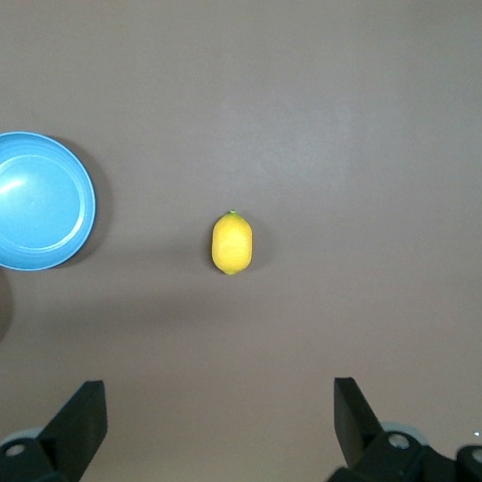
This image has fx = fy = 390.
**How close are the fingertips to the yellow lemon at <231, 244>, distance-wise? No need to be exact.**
~15 inches.

